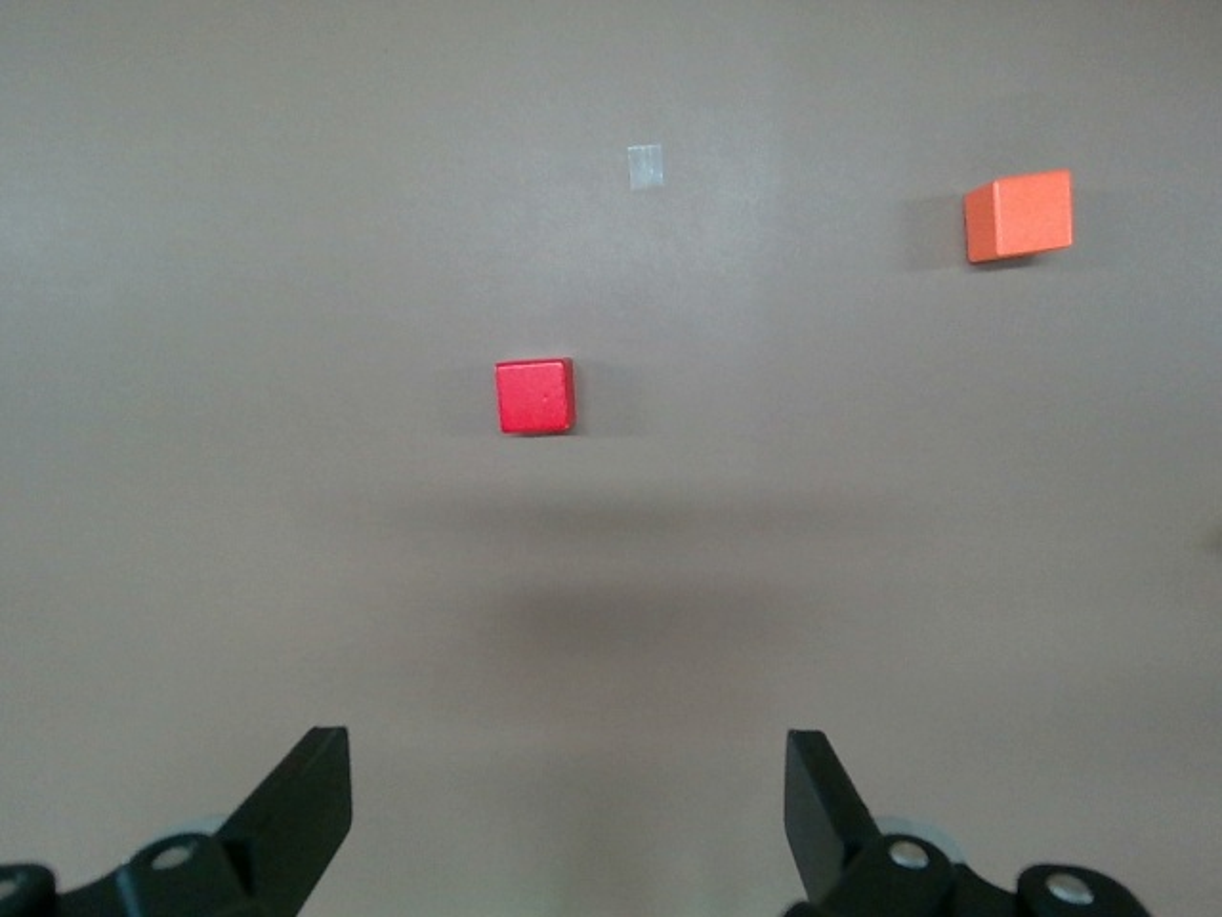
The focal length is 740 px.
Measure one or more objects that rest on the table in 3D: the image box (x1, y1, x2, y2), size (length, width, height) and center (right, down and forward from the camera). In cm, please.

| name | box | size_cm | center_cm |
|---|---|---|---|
| orange block | [964, 170, 1073, 264] | [5.4, 5.0, 5.3] | [27.4, -16.3, 50.2] |

